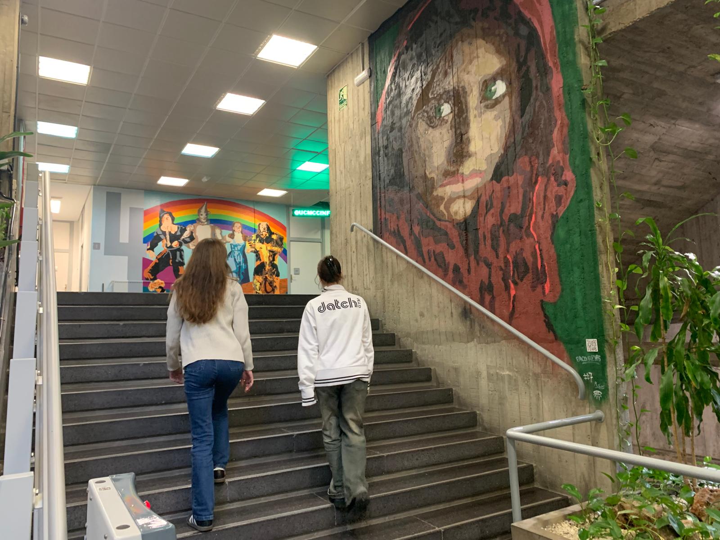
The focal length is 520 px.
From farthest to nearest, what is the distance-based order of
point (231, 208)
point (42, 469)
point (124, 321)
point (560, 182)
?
point (231, 208), point (124, 321), point (560, 182), point (42, 469)

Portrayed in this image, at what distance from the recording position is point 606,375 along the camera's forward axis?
357 centimetres

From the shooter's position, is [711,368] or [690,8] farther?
[690,8]

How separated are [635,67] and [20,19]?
6.26m

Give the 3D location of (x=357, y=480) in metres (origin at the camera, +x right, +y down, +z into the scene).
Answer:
(-0.02, 1.20, 3.00)

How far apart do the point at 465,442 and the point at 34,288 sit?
3.11 m

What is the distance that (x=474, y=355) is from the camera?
4727mm

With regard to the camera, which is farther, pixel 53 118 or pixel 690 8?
pixel 53 118

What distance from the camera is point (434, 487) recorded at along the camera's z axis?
11.5ft

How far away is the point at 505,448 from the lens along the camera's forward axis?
14.0ft

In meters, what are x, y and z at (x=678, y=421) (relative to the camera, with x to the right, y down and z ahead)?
(1.70, 0.81, 2.80)

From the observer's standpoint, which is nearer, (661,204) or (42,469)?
(42,469)

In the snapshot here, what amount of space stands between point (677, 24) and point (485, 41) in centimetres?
157

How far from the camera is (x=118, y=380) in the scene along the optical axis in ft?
13.5

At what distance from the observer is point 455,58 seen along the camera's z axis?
522 cm

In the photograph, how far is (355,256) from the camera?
22.1 feet

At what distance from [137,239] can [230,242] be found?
2257mm

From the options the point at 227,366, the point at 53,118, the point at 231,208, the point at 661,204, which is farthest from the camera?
the point at 231,208

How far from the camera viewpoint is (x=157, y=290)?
12.4 metres

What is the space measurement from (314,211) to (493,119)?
7647 millimetres

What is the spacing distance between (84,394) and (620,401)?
368cm

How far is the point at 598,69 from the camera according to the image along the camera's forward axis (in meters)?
3.91

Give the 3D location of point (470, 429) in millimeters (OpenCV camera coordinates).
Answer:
(950, 1376, 4516)
